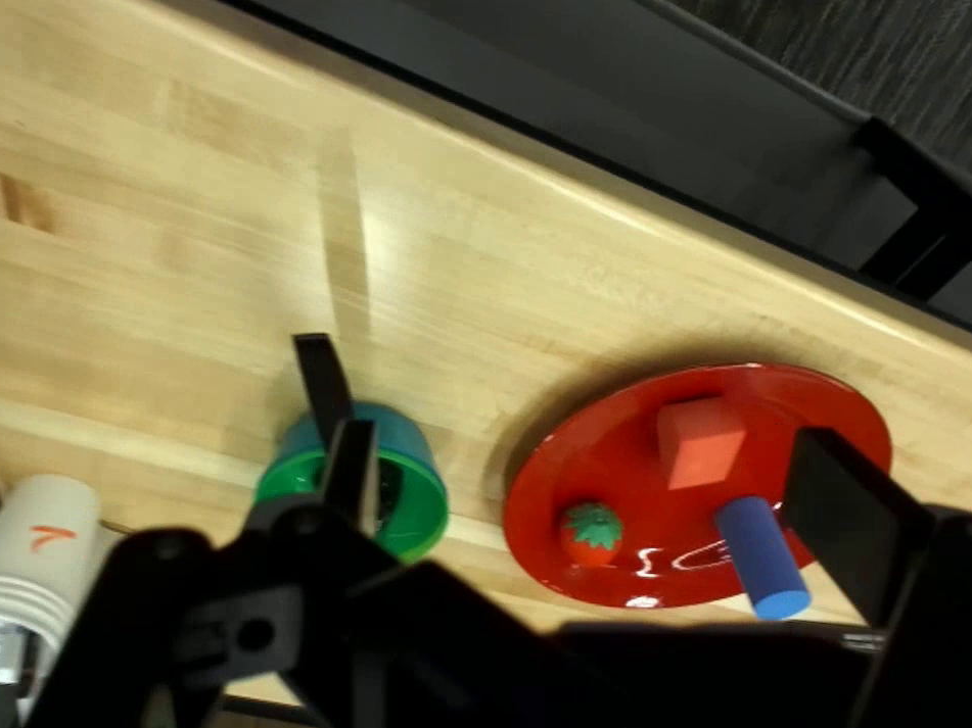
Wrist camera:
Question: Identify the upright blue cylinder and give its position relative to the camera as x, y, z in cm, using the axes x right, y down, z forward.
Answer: (20.8, 12.6, 50.1)

